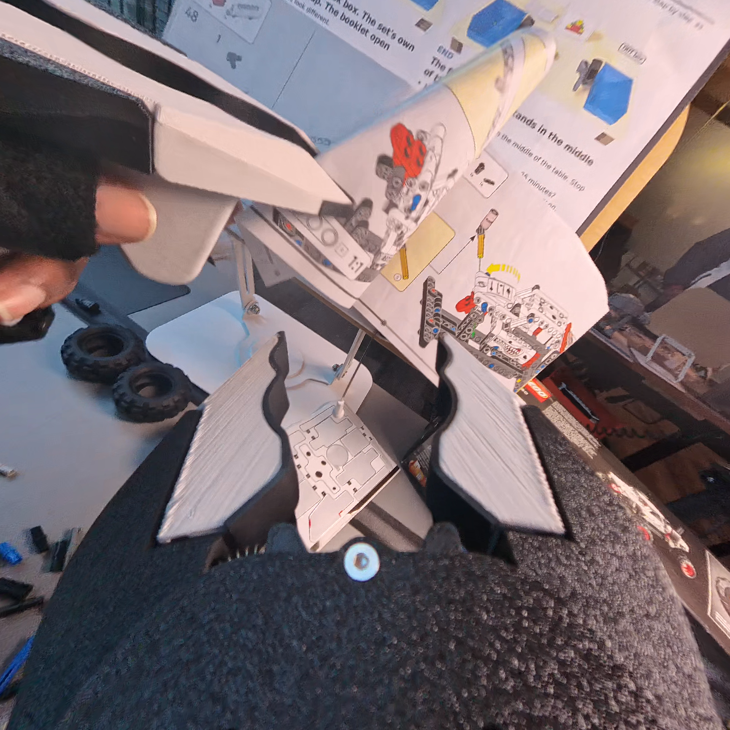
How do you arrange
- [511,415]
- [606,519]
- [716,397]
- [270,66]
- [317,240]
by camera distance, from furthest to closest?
[716,397], [270,66], [317,240], [511,415], [606,519]

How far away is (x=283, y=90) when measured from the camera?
209mm

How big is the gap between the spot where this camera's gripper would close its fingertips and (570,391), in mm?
1928

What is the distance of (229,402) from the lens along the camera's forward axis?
9.2 cm

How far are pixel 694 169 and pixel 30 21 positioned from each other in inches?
158.57

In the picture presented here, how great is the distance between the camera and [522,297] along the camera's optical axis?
7.94 inches

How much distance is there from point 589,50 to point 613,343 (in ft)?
4.723

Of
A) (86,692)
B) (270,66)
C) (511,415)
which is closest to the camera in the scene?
(86,692)

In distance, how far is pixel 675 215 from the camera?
266.5cm

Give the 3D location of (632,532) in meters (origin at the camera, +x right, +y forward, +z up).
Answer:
(0.052, 0.060, -0.033)

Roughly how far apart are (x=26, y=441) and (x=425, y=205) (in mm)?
305

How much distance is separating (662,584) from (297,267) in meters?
0.138

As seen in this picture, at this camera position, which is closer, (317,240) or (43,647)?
(43,647)

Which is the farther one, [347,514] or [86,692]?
[347,514]

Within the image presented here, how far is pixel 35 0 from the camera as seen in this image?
0.079 meters

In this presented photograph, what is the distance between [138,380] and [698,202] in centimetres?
403.9

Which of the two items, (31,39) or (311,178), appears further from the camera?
(311,178)

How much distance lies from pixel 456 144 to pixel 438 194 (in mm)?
18

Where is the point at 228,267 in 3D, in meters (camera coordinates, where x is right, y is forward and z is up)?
(-0.215, 0.484, 0.154)

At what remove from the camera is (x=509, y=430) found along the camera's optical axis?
0.083 metres

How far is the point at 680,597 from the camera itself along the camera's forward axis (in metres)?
0.191

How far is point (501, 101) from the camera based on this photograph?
0.388 feet

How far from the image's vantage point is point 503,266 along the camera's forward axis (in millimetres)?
198

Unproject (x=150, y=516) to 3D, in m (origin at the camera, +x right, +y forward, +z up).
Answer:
(-0.043, 0.062, -0.031)

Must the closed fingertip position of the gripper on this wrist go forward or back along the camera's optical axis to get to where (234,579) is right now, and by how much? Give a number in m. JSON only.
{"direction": "back", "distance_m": 0.103}

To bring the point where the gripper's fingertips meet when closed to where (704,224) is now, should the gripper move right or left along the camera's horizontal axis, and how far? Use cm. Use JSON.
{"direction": "right", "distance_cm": 288.4}

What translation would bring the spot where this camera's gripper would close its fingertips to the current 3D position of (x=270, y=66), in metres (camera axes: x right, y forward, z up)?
(-0.064, 0.056, 0.189)
